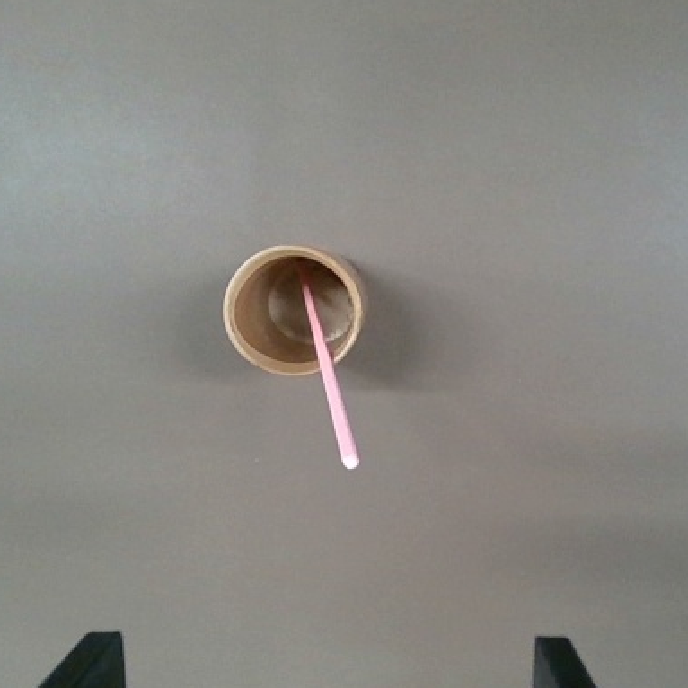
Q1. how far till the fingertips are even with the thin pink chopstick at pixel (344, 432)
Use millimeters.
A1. Around 200 mm

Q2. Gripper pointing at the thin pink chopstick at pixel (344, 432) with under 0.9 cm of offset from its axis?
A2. No

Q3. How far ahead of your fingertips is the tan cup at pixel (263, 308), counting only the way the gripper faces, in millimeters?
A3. Around 359 mm

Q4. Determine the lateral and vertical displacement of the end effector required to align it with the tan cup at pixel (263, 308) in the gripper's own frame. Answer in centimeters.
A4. 7.3 cm left, 8.6 cm up

